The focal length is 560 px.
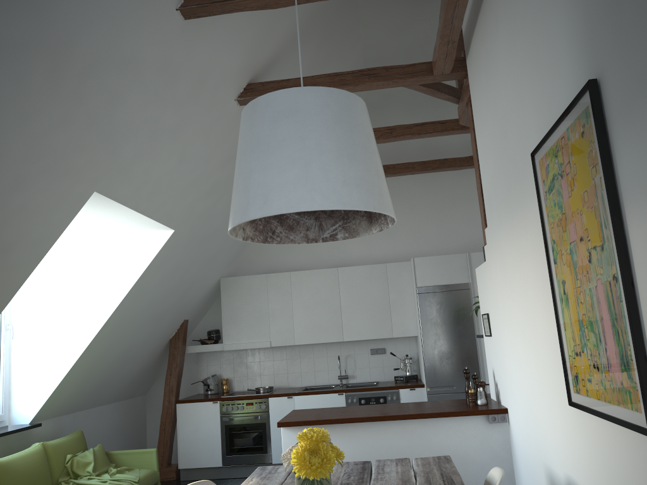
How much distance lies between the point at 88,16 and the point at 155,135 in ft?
3.93

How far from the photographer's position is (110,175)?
3789mm

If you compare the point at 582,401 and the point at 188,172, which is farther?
the point at 188,172

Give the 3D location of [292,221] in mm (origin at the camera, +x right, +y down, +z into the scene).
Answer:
(-145, -97, 2650)

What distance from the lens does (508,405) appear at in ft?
13.0

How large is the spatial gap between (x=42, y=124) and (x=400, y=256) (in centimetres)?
510

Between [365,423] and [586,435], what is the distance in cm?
201

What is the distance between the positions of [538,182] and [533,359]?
109cm

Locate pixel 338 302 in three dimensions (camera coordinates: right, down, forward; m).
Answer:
(0.18, 0.73, 6.88)

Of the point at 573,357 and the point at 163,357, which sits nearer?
the point at 573,357

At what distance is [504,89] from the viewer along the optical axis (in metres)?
3.24

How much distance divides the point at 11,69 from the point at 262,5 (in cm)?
145

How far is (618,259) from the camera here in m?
1.82

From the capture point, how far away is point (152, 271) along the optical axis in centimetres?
527

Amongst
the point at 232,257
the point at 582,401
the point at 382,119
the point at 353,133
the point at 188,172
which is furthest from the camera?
the point at 382,119

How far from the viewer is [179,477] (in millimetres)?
6710

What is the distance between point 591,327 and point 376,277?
4.75 meters

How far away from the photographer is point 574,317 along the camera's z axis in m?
2.33

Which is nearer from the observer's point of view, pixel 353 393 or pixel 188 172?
pixel 188 172

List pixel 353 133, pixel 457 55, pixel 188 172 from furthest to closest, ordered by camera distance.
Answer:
1. pixel 457 55
2. pixel 188 172
3. pixel 353 133

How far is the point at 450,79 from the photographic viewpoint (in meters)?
4.53

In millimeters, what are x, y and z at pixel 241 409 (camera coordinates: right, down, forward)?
(-956, 1938, 6498)

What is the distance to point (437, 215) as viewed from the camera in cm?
738
